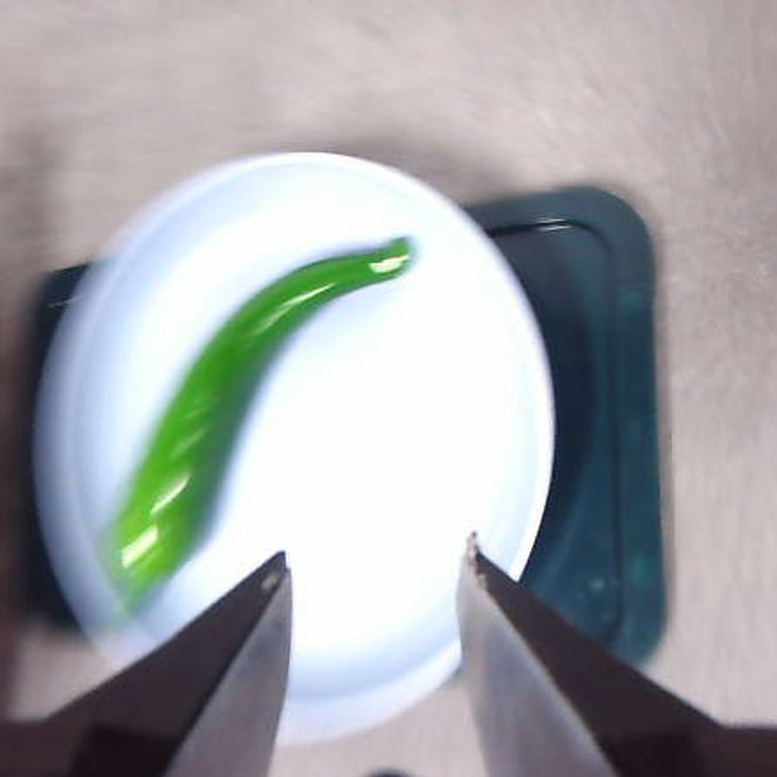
[INFO] depth at the pepper at (232, 395) (centimeters): 28.7
[INFO] the pepper at (232, 395) sideways correction (centimeters; count left as positive): 5.3
